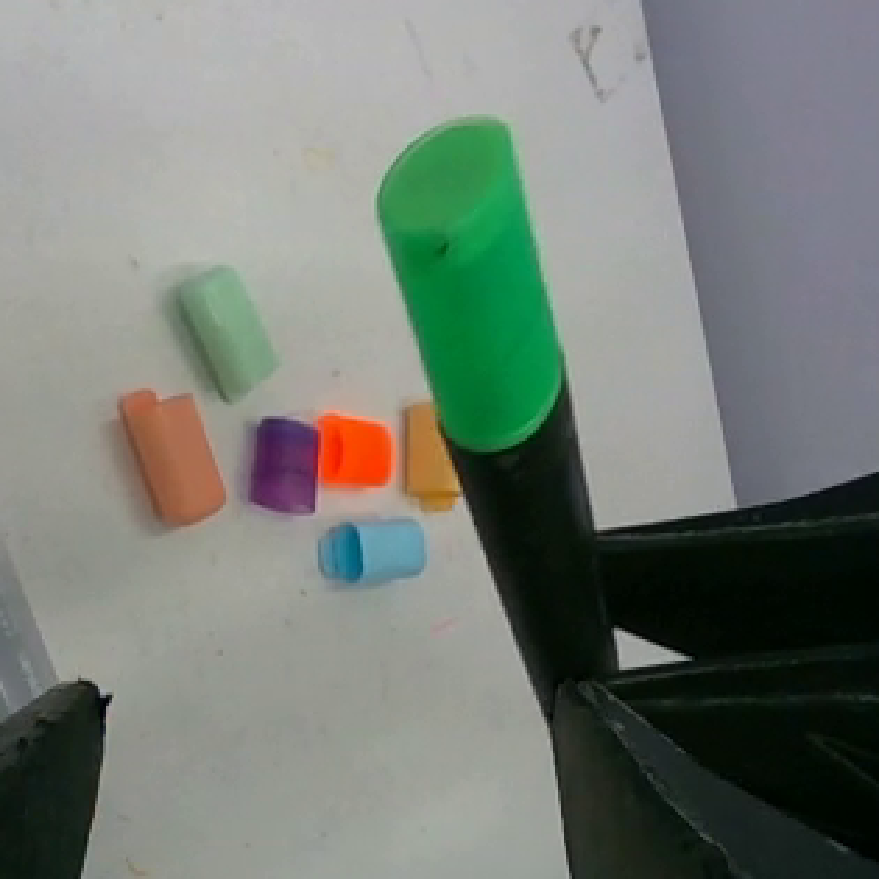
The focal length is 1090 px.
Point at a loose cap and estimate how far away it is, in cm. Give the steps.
Location: (291, 459)
Opposite edges: (283, 417), (283, 514)
Span in the image = 514 − 417 = 97 px
Actual span ≈ 3.5 cm
Distance from the camera = focal length × actual span / span in the image = 1090 × 3.5 / 97 = 39.3 cm
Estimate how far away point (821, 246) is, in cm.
70.7
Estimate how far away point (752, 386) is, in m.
0.755
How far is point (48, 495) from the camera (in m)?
0.326
